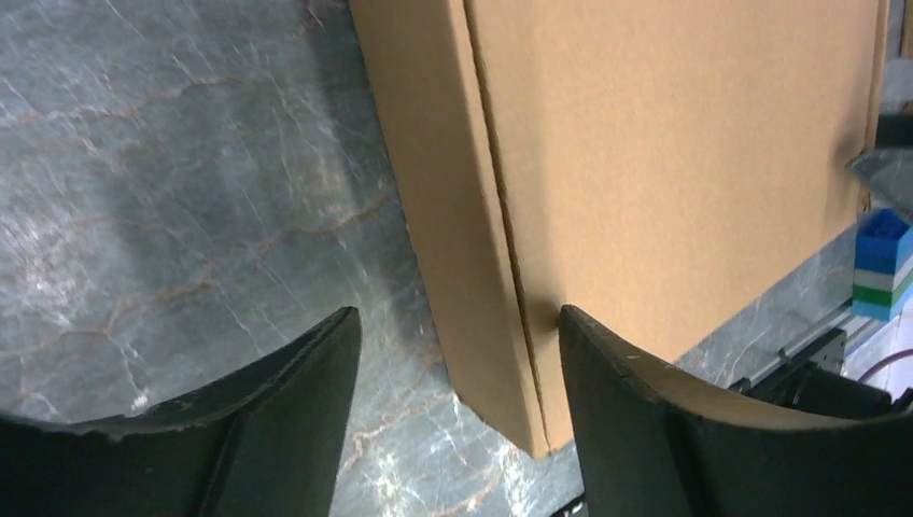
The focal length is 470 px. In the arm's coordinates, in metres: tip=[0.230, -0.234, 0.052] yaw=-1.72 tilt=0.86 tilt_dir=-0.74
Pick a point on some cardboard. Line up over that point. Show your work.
Cardboard: at (626, 135)
Going straight down, the gripper lands at: (397, 287)
Gap right in the picture: about 0.052 m
Gap up in the picture: about 0.057 m
Picture right, in the arm's axes = (cos(yaw), sin(yaw)) = (cos(-1.72), sin(-1.72)) = (-0.149, -0.989)
Picture up, in the arm's axes = (-sin(yaw), cos(yaw)) = (0.989, -0.149)
Move = gap right * picture right + gap up * picture up = 0.052 * (-0.149, -0.989) + 0.057 * (0.989, -0.149) = (0.049, -0.060) m
Goal = tip + move = (0.230, -0.234) + (0.049, -0.060) = (0.279, -0.294) m
Length of the move = sqrt(0.049^2 + (-0.060)^2) = 0.077 m
Lined up before moving (within 0.02 m)? 0.077 >= 0.02, so no
